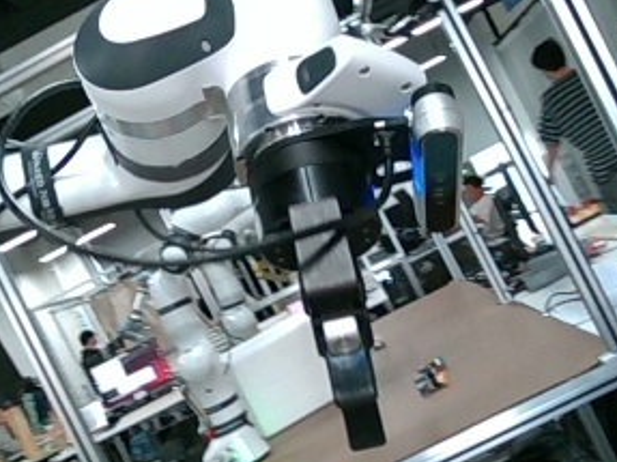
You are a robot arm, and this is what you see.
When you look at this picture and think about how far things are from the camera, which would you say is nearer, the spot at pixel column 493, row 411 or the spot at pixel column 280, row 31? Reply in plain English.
Of the spot at pixel column 493, row 411 and the spot at pixel column 280, row 31, nearest the camera position is the spot at pixel column 280, row 31.
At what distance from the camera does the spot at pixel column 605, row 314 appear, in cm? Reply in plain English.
As far as I can tell, the spot at pixel column 605, row 314 is 184.4 centimeters from the camera.
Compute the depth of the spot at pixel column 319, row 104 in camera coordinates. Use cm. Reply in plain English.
The spot at pixel column 319, row 104 is at a depth of 43.7 centimeters.
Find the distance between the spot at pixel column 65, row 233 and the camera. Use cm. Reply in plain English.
The spot at pixel column 65, row 233 has a depth from the camera of 56.6 centimeters.
